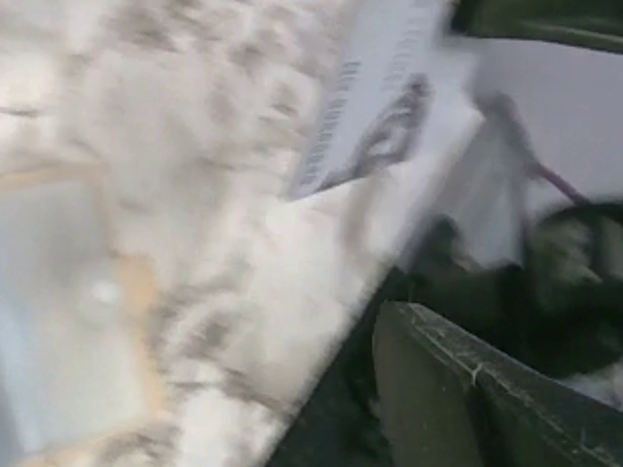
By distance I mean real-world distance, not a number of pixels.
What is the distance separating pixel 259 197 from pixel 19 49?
0.16m

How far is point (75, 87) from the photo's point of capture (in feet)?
1.18

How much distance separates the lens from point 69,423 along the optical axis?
0.980 feet

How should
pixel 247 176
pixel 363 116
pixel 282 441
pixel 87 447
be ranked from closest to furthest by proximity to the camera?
pixel 363 116 → pixel 87 447 → pixel 282 441 → pixel 247 176

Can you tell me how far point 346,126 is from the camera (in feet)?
0.54

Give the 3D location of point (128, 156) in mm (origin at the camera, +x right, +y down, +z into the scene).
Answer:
(-81, -34, 379)

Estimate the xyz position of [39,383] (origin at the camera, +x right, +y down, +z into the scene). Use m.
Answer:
(-0.092, 0.051, 0.288)

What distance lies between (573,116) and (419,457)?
0.70 meters

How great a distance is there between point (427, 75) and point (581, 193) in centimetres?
67.8

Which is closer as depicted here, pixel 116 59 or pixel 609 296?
pixel 116 59

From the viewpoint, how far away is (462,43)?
7.09 inches

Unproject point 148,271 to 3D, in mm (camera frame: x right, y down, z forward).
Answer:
(-65, 15, 343)

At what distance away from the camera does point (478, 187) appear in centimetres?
71.2

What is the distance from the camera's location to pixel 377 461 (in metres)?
0.49

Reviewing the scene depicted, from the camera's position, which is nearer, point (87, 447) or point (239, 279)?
point (87, 447)

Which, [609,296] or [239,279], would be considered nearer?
[239,279]

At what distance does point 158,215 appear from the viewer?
1.267ft

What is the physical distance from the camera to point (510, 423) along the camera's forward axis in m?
0.10

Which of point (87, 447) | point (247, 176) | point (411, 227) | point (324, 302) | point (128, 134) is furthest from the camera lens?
point (411, 227)

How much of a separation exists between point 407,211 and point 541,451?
518 mm

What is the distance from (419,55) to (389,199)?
1.379ft

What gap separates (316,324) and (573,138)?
40.7 cm

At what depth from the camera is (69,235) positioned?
0.32 meters
